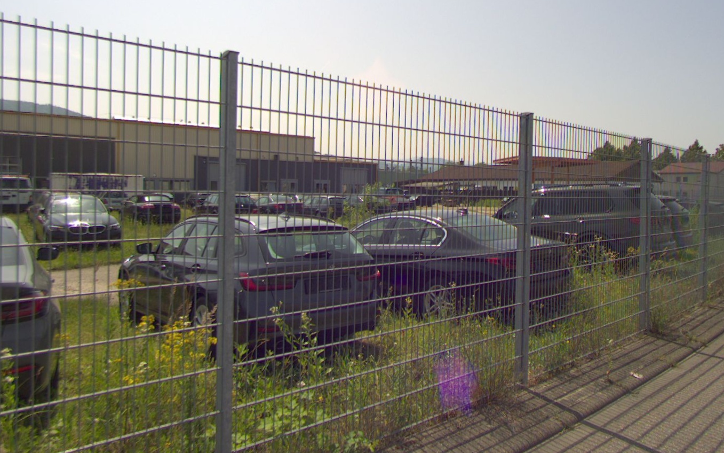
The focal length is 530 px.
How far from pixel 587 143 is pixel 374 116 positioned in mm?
2631

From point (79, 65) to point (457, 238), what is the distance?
2.38 m

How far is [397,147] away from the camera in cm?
315

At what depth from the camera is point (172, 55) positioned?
7.47 ft

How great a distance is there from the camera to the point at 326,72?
2.84 metres

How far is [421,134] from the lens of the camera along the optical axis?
10.7 ft

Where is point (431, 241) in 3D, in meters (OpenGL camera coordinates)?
(0.44, -0.09, -3.36)

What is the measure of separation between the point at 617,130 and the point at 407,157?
9.56 ft

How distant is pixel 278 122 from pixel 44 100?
0.98 metres

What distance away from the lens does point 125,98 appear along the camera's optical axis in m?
2.17

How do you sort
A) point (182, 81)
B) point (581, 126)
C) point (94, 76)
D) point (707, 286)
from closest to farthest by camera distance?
point (94, 76)
point (182, 81)
point (581, 126)
point (707, 286)

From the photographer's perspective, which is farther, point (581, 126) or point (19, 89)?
point (581, 126)

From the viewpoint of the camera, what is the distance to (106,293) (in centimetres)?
886

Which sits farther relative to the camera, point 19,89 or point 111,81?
point 111,81

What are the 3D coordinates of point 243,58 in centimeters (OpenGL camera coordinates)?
(-56, 77, -249)

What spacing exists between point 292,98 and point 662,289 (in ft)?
21.6

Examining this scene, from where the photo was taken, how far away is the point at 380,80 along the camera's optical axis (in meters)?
3.03

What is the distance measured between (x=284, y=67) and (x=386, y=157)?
35.0 inches

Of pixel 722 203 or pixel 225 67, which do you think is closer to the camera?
pixel 225 67

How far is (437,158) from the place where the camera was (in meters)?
3.40

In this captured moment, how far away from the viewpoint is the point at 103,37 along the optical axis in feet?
7.04

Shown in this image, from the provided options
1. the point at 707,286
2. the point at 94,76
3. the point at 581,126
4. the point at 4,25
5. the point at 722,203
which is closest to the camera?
the point at 4,25

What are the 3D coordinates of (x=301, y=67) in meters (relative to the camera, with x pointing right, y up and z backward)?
(-0.31, 0.80, -2.74)
